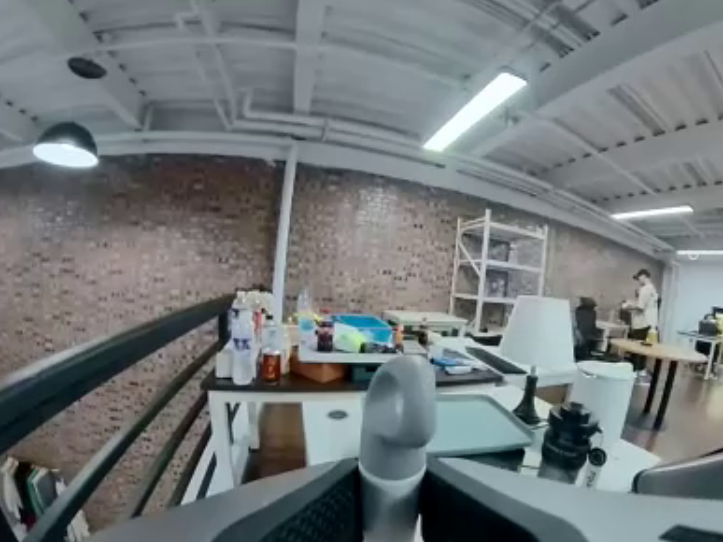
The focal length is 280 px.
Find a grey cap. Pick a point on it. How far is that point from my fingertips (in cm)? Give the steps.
Where the fingertips would meet: at (411, 444), depth ≈ 11.0 cm
Grey cap: at (398, 408), depth ≈ 8.3 cm
Ahead = object depth − fingertip depth = 8.3 − 11.0 = -2.7 cm
Right of the fingertips ≈ -0.6 cm
Down from the fingertips ≈ -2.5 cm
Distance = √(ahead² + right² + down²) = √((-2.7)² + (-0.6)² + (-2.5)²) = 3.7 cm
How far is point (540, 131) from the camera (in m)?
2.804
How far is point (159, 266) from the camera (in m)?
2.456
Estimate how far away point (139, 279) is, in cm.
237.6
